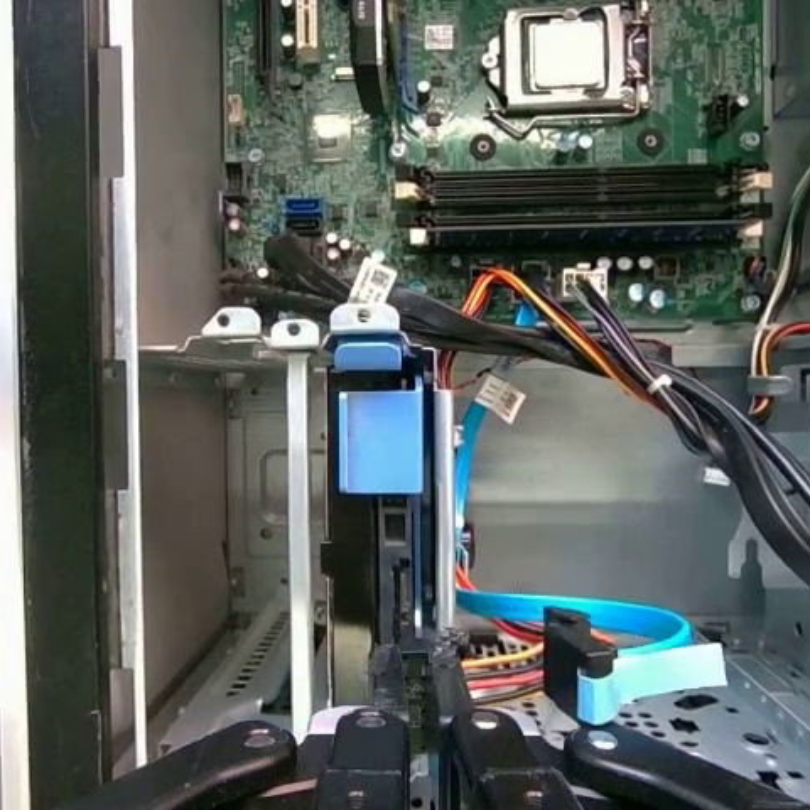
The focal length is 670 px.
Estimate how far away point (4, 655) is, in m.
0.343
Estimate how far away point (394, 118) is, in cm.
30.4
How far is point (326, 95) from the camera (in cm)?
30.7
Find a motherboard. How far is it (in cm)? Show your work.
Position in the image: (561, 144)
Edges: (226, 162), (766, 162)
Size in pixels = 766 - 226 = 540 px
Real size ≈ 24.1 cm
Distance = focal length × real size / size in pixels = 670 × 24.1 / 540 = 29.9 cm
